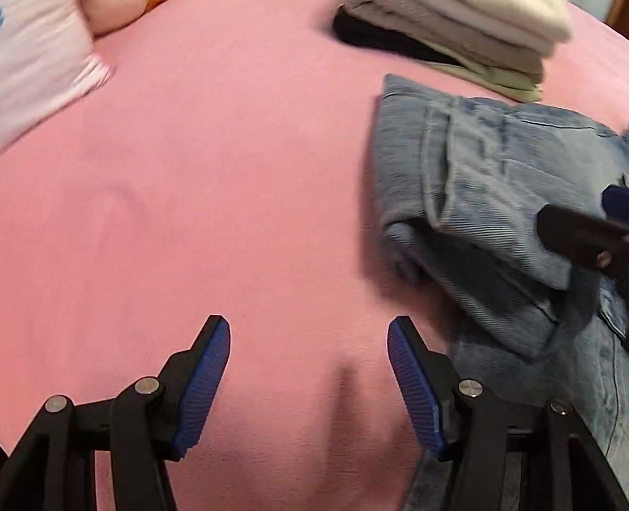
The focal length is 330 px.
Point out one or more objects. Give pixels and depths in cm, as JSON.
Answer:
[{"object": "pink bed sheet", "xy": [211, 176], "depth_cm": 22.4}]

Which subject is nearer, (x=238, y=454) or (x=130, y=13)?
(x=238, y=454)

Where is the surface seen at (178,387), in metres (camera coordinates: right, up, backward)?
(-0.035, -0.035, -0.076)

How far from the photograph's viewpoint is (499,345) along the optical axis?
16.5cm

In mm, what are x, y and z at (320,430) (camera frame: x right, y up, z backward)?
(4, -90, -152)

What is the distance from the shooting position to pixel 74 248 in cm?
19.5

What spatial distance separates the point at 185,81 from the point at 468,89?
0.979ft

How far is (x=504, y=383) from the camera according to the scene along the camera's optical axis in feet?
0.500

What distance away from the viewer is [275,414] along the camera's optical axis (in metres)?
0.156

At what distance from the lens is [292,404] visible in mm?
158

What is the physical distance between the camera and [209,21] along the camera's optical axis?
34.6cm

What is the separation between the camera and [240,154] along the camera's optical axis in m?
0.234

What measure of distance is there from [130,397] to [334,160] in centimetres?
20.6

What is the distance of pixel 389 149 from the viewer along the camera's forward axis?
0.650 ft

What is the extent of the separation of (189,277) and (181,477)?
4.72 inches

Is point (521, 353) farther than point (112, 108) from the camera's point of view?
No

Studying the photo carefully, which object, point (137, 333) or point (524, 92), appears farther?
point (524, 92)

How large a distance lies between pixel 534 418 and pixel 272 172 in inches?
8.31
